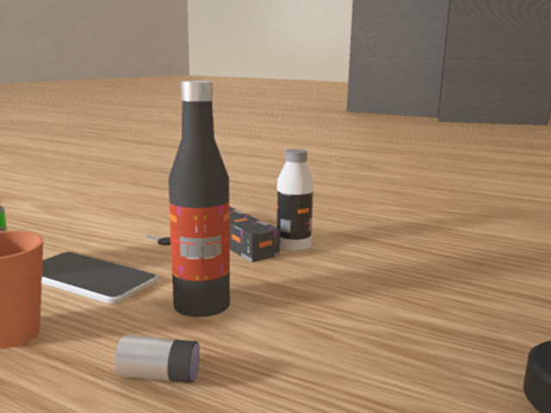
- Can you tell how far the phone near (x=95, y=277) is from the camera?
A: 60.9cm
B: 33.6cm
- A
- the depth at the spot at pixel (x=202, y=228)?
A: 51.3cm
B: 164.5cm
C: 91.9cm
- A
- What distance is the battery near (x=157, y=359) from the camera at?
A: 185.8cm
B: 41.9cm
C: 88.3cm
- B
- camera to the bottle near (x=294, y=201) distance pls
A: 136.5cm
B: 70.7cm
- B
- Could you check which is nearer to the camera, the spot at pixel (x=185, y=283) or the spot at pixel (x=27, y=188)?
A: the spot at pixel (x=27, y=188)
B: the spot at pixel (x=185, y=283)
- B
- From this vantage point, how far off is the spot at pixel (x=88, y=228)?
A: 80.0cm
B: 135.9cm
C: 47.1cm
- A
